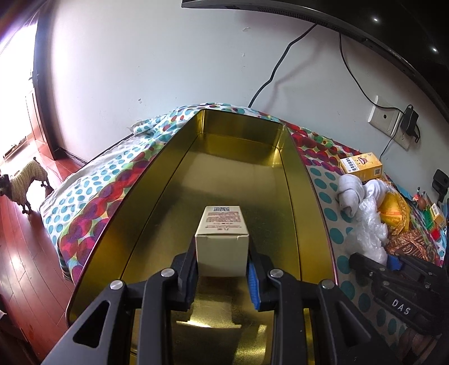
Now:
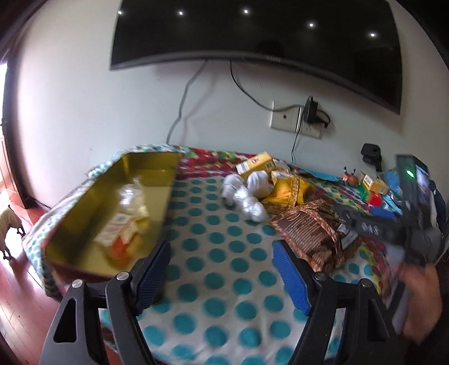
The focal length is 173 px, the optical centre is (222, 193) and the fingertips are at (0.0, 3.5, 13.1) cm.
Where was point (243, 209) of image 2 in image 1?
[366, 227]
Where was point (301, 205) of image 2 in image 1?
[407, 233]
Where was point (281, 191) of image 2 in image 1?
[392, 209]
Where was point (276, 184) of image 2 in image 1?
[385, 198]
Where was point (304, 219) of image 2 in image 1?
[417, 255]
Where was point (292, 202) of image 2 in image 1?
[401, 226]
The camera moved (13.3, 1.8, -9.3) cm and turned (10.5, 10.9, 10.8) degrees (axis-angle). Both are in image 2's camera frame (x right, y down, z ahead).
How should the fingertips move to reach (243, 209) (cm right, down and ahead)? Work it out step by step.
Match in image 1: (366, 227)
Lens distortion: too large to triangulate
Estimated depth ≈ 27.9 cm
Right of the camera = (x − centre x) × depth / focal length = (243 − 222) × 27.9 / 173 = 3.4 cm
Down from the camera = (y − centre y) × depth / focal length = (209 − 193) × 27.9 / 173 = 2.6 cm
From the fingertips = (right, down, depth) − fingertips = (3.4, 2.6, 27.9) − (0.0, 3.5, 13.1) = (3.4, -0.9, 14.8) cm
Would closing now pinch that exact spot? no
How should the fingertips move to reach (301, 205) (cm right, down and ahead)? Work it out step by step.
Match in image 1: (407, 233)
Lens distortion: too large to triangulate
Estimated depth ≈ 27.8 cm
Right of the camera ≈ 13.7 cm
Down from the camera ≈ 2.1 cm
From the fingertips = (right, down, depth) − fingertips = (13.7, 2.1, 27.8) − (0.0, 3.5, 13.1) = (13.7, -1.4, 14.7) cm
Would closing now pinch that exact spot? no
